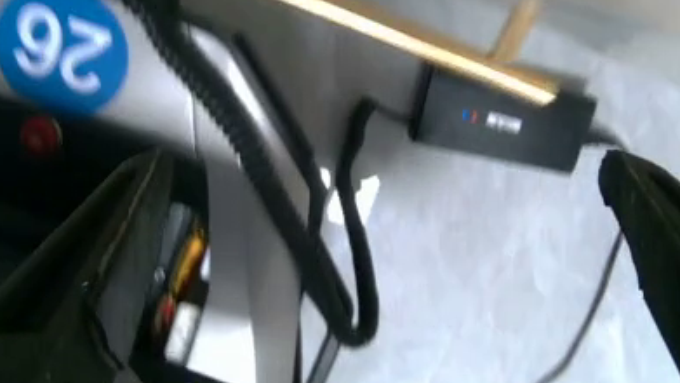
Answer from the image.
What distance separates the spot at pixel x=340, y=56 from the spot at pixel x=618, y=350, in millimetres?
581
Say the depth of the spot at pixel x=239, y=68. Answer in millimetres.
414
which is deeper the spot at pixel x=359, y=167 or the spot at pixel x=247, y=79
spot at pixel x=359, y=167
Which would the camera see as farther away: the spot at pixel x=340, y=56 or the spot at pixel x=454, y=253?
spot at pixel x=454, y=253
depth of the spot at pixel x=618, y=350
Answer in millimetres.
813
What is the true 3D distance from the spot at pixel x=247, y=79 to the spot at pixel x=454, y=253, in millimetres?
427
